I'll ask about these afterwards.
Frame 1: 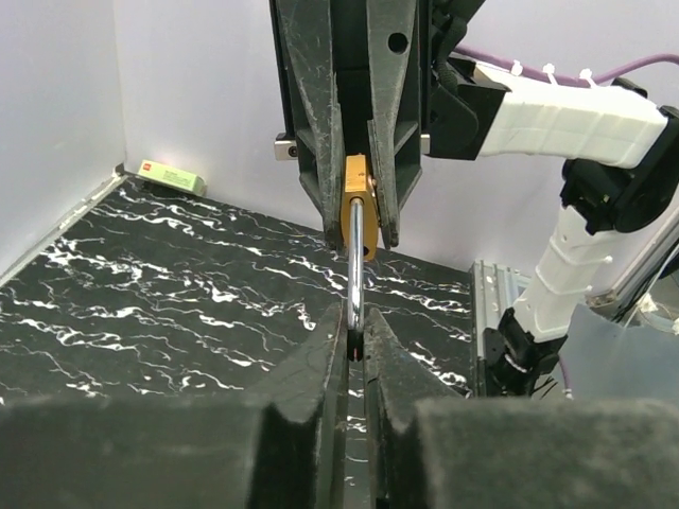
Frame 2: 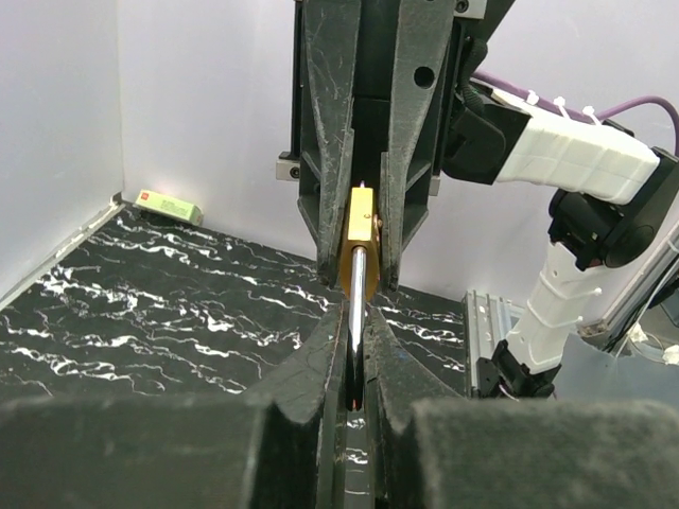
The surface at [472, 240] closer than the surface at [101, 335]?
No

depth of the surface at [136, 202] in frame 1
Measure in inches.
~34.3 inches

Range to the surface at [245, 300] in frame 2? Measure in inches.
~31.2 inches

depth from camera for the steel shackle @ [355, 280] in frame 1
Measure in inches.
~5.6 inches

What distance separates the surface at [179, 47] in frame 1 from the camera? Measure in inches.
~31.1 inches

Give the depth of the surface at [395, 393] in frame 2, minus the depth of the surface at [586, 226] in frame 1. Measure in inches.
-15.3 inches

